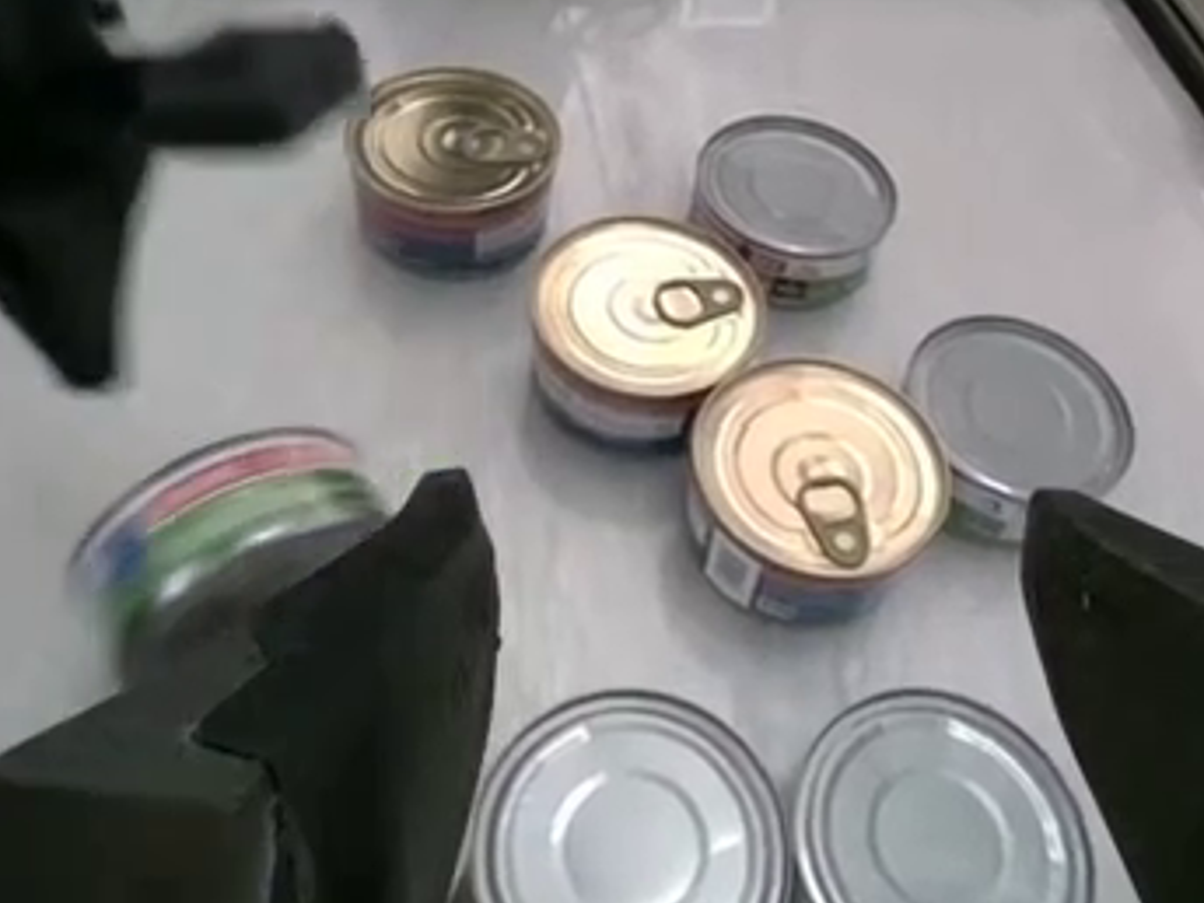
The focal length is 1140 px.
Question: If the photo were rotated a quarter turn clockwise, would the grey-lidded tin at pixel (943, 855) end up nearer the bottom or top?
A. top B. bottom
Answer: B

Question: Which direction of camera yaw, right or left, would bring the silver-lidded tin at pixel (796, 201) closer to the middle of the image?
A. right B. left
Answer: A

